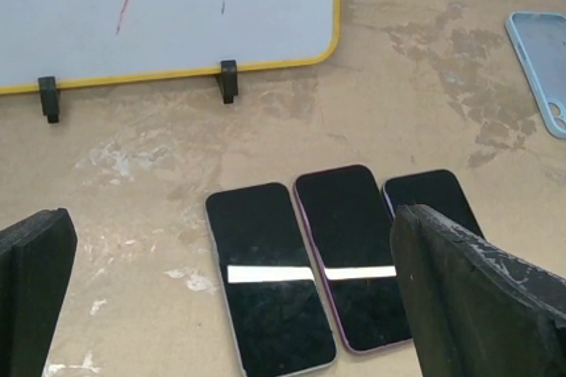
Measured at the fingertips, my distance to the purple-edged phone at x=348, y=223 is 31.8 centimeters.
